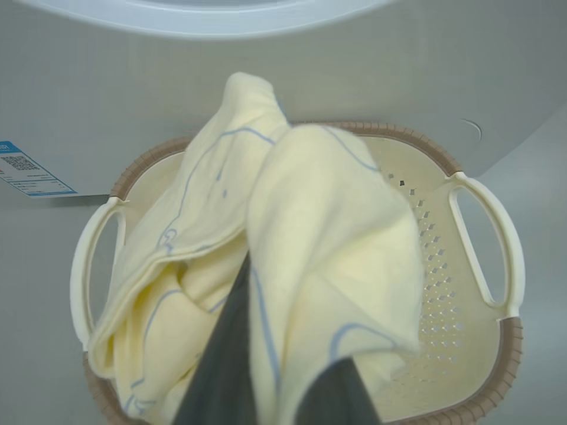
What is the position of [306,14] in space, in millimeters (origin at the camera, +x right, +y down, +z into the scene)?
(15, -126, 179)

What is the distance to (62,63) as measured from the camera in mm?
188

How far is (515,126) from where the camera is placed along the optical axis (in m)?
0.258

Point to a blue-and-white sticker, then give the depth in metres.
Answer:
[14,167], 0.296 metres

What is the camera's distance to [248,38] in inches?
7.17

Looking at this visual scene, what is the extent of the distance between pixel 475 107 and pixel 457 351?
0.191 meters

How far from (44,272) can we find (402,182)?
41.2 centimetres

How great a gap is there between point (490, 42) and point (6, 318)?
0.516m

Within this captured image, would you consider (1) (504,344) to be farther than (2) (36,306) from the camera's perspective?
No

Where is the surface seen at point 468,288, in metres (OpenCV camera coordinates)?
(0.136, 0.057, 0.217)

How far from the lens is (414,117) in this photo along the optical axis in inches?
9.71

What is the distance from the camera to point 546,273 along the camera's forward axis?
1.177ft

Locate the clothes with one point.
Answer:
(325, 235)

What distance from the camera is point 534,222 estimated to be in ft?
1.280

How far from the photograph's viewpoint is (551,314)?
33.6 centimetres

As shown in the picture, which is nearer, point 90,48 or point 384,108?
point 90,48

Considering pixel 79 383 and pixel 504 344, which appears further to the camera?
pixel 79 383

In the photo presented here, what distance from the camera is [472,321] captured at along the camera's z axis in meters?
0.209
